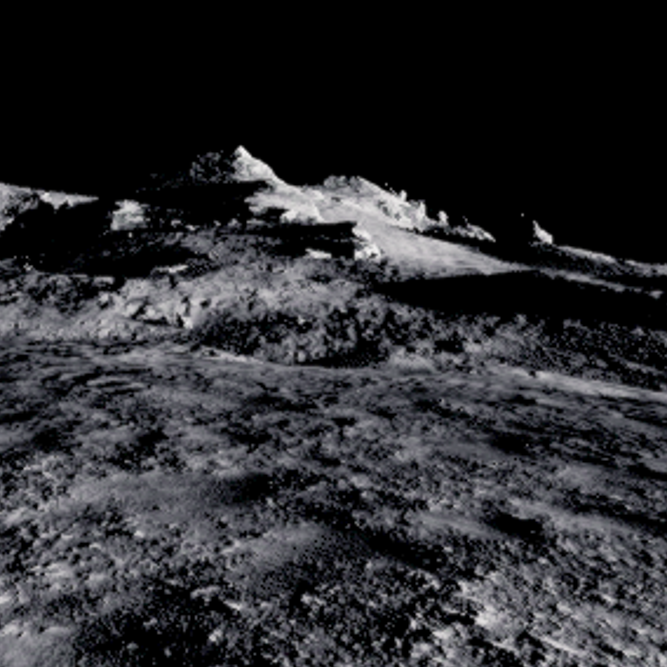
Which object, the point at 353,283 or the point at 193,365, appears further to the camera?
the point at 353,283

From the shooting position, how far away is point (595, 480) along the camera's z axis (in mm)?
7250

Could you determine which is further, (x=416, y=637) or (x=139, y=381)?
(x=139, y=381)

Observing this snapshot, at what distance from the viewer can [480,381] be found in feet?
63.8

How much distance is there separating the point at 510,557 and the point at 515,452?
4.15m

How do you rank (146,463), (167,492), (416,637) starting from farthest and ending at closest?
(146,463)
(167,492)
(416,637)

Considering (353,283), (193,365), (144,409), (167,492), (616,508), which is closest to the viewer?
(167,492)

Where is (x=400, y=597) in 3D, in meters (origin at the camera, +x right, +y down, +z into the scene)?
(0.27, 1.21, 3.57)

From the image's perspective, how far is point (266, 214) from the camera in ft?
215

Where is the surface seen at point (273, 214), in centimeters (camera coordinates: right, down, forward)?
(-566, -1041, 6555)

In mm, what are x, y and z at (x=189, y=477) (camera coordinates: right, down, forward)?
(-1224, 1190, 6118)

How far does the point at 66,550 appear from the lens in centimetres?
403

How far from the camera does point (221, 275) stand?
4320 centimetres

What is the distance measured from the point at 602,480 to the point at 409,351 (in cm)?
1946

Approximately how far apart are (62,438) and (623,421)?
828 cm

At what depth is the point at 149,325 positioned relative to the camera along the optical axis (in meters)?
29.2

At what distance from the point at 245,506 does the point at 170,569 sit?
147 centimetres

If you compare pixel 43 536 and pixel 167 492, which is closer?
pixel 43 536

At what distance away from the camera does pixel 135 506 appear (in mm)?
5088

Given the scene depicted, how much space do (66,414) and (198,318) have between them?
2237 centimetres

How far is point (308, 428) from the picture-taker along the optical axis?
935 centimetres

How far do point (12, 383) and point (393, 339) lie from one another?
19.2m

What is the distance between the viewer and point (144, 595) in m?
3.44
